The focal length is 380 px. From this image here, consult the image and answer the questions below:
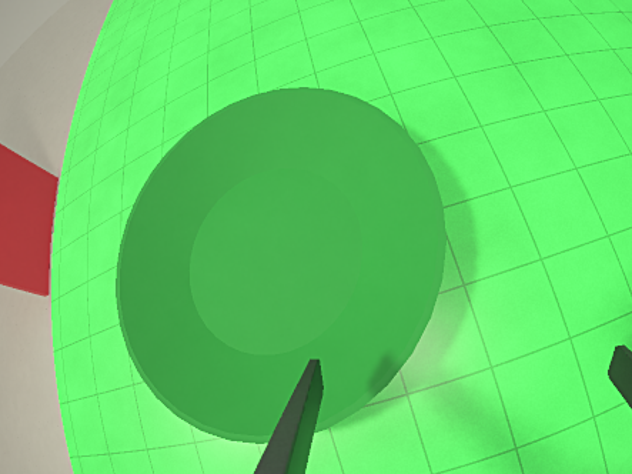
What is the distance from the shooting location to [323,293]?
0.503 feet

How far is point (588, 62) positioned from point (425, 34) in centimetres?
9.4

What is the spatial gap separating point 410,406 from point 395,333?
3.4 centimetres

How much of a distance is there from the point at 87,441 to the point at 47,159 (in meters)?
2.44

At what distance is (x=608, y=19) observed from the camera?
6.27 inches

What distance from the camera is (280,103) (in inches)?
6.86

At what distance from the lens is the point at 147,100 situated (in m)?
0.25

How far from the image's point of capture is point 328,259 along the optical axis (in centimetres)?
15.7

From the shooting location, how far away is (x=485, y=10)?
0.608 feet

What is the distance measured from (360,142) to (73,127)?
0.28 meters

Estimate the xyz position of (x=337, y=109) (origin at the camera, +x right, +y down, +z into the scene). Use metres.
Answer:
(0.008, -0.057, 0.162)

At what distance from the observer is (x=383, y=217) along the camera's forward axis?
150 millimetres

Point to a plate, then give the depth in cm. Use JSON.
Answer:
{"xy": [280, 260], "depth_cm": 16.5}

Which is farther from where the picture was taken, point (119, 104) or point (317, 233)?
point (119, 104)

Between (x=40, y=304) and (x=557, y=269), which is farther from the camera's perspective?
(x=40, y=304)

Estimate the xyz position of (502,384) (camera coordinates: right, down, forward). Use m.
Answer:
(0.070, 0.056, 0.122)

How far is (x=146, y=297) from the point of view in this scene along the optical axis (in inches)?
6.68

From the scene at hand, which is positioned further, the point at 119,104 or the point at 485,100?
the point at 119,104
